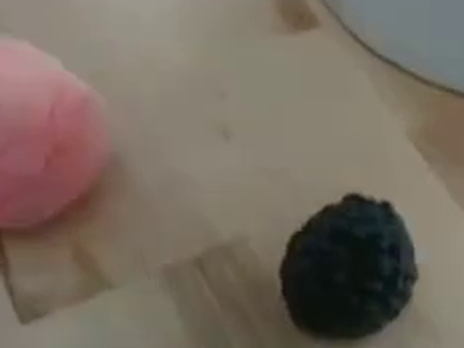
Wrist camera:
Which of the dark round berry seen at [348, 266] or the pink berry seen at [13, 131] leaves more empty space between itself and the bottom of the image?
A) the dark round berry
B) the pink berry
Answer: B) the pink berry
Suppose another picture is butted against this photo's right edge. Is the dark round berry seen at [348, 266] nearer that shared border than the opposite edge?
A) yes
B) no
Answer: A) yes
If you average the pixel positions of the dark round berry seen at [348, 266] and the pink berry seen at [13, 131], is the result to the left or right of the dark round berry seen at [348, 266]?
A) right
B) left
Answer: B) left
